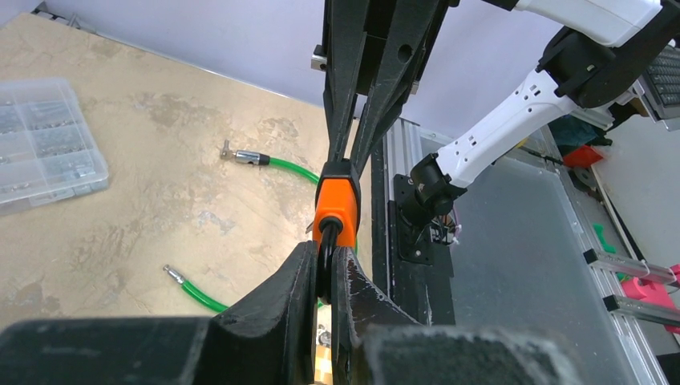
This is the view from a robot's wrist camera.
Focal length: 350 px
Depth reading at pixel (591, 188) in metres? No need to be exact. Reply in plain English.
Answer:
2.5 metres, roughly.
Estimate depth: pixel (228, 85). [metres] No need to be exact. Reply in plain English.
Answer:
Roughly 0.7 metres.
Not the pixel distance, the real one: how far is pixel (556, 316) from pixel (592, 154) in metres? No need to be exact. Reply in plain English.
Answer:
They're about 2.4 metres apart.
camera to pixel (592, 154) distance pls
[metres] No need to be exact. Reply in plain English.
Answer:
Close to 2.5 metres.
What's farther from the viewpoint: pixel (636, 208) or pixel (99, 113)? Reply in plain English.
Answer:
The more distant is pixel (636, 208).
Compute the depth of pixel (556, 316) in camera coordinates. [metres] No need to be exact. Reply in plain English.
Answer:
I'd say 0.7 metres.
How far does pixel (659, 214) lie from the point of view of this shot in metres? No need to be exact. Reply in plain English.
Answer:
2.2 metres from the camera.
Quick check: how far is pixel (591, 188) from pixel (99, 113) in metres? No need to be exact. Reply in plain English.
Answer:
roughly 3.0 metres
